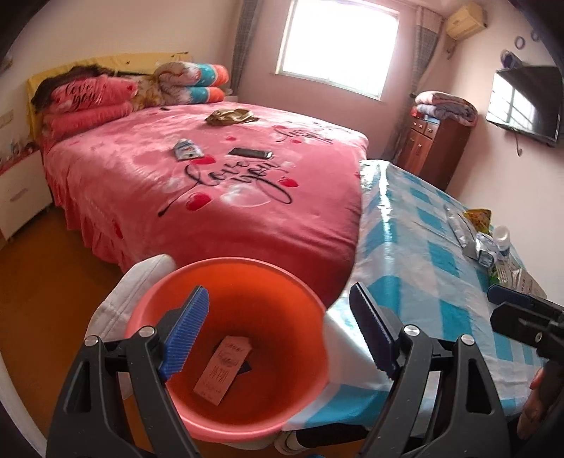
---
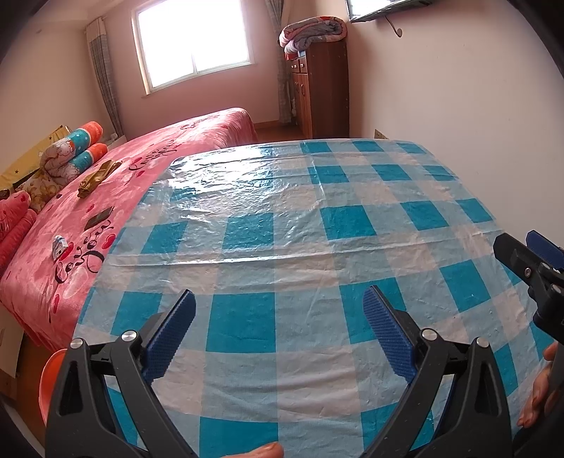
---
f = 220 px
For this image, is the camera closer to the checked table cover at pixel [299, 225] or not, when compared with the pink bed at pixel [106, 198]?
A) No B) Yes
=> B) Yes
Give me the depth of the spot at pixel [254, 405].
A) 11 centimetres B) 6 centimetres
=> A) 11 centimetres
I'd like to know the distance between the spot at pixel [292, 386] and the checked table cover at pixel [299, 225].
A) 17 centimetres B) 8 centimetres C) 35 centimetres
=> A) 17 centimetres
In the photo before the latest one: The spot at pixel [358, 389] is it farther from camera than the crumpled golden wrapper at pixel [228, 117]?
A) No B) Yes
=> A) No
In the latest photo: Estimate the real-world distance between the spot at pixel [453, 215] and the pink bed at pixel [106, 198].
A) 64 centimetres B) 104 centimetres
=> B) 104 centimetres
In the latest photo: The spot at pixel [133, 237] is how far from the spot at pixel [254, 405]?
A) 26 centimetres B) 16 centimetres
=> A) 26 centimetres
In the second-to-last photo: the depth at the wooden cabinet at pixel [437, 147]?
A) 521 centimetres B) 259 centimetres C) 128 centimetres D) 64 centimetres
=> C) 128 centimetres
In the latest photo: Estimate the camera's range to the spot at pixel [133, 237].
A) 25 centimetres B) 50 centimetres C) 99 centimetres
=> A) 25 centimetres
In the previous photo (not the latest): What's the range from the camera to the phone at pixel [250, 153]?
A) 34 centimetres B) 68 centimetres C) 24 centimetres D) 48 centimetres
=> B) 68 centimetres
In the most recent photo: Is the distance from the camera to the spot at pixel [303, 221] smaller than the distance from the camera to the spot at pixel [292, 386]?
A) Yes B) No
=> B) No
